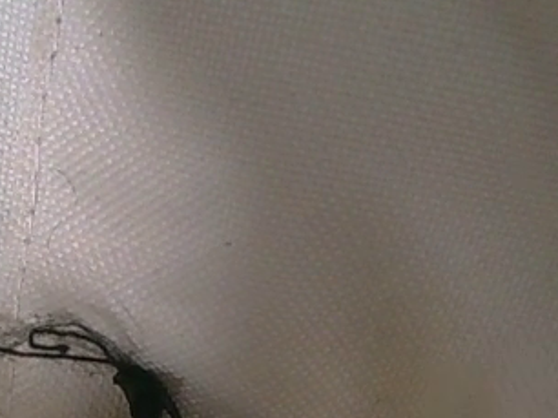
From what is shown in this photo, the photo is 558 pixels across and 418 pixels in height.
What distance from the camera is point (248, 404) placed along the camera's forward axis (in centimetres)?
8.2

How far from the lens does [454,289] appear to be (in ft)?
0.288

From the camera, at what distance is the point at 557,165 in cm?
8.9

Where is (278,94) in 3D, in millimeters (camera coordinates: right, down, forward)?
(0, -12, 79)

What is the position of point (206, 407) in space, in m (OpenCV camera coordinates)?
(-0.008, 0.023, 0.080)

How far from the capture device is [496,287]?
0.293 ft

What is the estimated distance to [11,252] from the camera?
0.249 feet

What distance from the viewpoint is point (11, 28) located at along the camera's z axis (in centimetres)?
7.3

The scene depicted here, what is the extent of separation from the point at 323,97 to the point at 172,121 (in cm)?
1.7

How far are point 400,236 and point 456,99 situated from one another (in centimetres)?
1.7

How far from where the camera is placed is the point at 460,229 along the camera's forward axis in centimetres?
8.7

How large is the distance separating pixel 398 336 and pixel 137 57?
0.044 meters

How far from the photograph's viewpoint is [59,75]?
7.5 cm

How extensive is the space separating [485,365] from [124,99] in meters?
0.054

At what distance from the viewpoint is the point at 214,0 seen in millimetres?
77

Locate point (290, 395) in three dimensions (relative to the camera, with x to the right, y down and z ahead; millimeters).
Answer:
(1, 22, 84)
